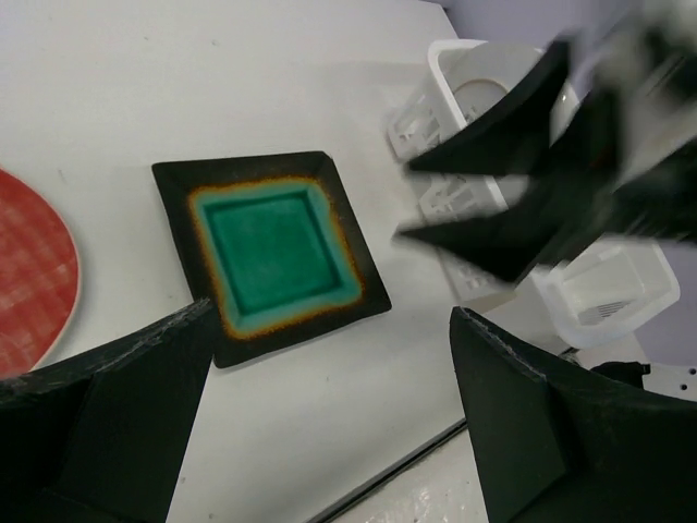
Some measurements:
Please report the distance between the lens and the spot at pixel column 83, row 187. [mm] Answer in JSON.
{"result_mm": 399}
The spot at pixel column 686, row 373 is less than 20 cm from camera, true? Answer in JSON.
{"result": false}
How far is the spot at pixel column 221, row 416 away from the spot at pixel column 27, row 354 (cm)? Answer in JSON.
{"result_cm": 16.1}
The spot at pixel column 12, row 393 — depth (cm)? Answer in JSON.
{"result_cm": 6.7}
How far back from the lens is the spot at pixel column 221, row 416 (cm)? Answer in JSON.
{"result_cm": 38.9}
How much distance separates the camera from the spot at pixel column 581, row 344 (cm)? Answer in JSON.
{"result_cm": 45.1}
